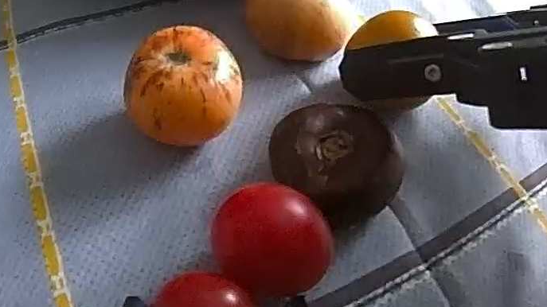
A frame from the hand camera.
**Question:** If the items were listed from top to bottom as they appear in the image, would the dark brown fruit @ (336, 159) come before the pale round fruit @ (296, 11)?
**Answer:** No

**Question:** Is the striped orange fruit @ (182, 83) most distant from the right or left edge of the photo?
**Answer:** Right

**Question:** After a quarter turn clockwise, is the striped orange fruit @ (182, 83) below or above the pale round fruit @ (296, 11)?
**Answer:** Above

